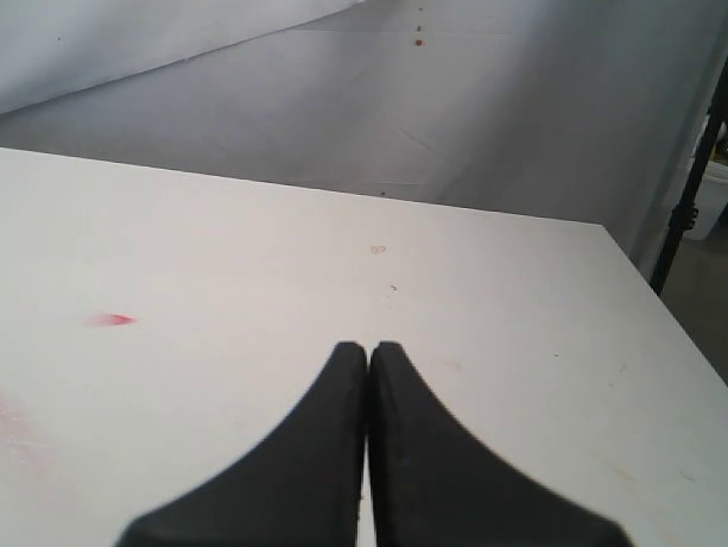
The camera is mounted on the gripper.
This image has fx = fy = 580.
(1) Is the point at x=622, y=165 at less than 50 centimetres from the camera?
Solution: no
(2) Is the point at x=470, y=315 at less than 110 centimetres from the camera?
Solution: yes
(3) Is the point at x=182, y=192 at less than 100 centimetres from the camera?
Solution: yes
(4) Is the point at x=520, y=102 at less than 40 centimetres from the camera?
Solution: no
(5) Is the point at x=105, y=345 at less than 82 centimetres from the camera?
Solution: yes
(6) Is the point at x=273, y=318 at less than 26 centimetres from the camera?
Solution: no
(7) Camera distance of the point at x=710, y=170, in cm?
Solution: 254.2
(8) If I drew a straight line from the point at x=520, y=102 to the point at x=622, y=165, how long would it be, in cm?
Solution: 21.5
